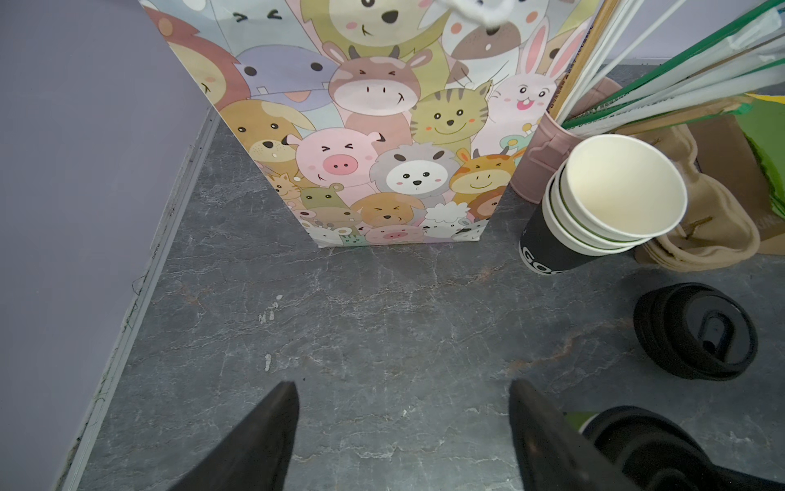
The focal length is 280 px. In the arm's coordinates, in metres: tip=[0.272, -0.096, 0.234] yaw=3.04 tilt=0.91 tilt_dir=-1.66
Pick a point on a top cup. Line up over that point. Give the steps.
Top cup: pixel (622, 185)
Where the gripper would land: (397, 387)
Offset right in the picture ≈ 0.198 m
Offset up in the picture ≈ 0.149 m
Picture right, in the arm's axes = (cos(yaw), sin(yaw)) = (cos(3.04), sin(3.04)) = (-0.995, 0.101)
Picture up, in the arm's axes = (-sin(yaw), cos(yaw)) = (-0.101, -0.995)
Move = offset right × picture right + offset up × picture up = 0.198 × (-0.995, 0.101) + 0.149 × (-0.101, -0.995) = (-0.212, -0.128) m
New position = tip + move = (0.272, -0.096) + (-0.212, -0.128) = (0.060, -0.224) m
Length of the move = √((-0.212)² + (-0.128)²) = 0.248 m
Already lined up (within 0.02 m)? 0.248 ≥ 0.02, so no
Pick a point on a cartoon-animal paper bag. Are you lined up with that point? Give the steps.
Cartoon-animal paper bag: pixel (380, 103)
Where the gripper would land: (397, 387)
Offset right in the picture ≈ -0.009 m
Offset up in the picture ≈ 0.154 m
Picture right, in the arm's axes = (cos(yaw), sin(yaw)) = (cos(3.04), sin(3.04)) = (-0.995, 0.101)
Picture up, in the arm's axes = (-sin(yaw), cos(yaw)) = (-0.101, -0.995)
Move = offset right × picture right + offset up × picture up = -0.009 × (-0.995, 0.101) + 0.154 × (-0.101, -0.995) = (-0.007, -0.154) m
New position = tip + move = (0.272, -0.096) + (-0.007, -0.154) = (0.265, -0.250) m
Length of the move = √((-0.007)² + (-0.154)²) = 0.154 m
Lined up (within 0.02 m)? 0.154 ≥ 0.02, so no
